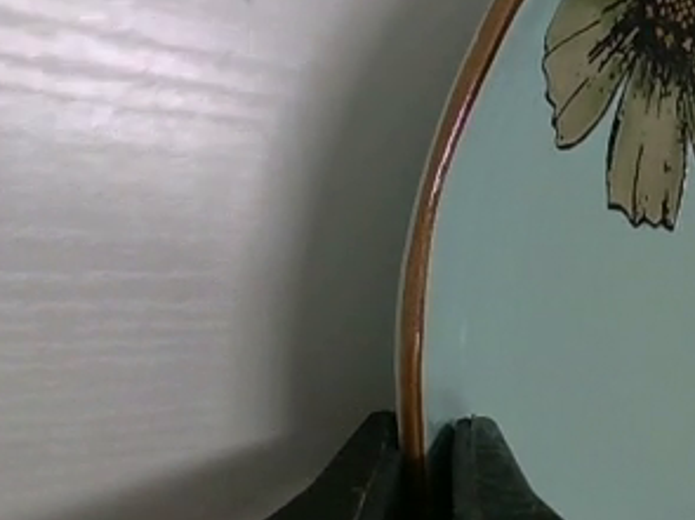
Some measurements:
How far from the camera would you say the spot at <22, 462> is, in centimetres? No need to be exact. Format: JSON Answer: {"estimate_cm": 11}
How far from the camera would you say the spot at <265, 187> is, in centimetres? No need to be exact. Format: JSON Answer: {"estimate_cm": 13}
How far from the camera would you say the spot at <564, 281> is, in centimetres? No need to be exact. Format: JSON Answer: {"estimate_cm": 16}
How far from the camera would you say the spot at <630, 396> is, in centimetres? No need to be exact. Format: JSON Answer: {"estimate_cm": 18}
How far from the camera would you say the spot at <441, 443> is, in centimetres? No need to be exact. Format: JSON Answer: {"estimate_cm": 14}
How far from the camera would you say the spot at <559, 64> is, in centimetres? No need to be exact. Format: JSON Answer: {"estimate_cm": 16}
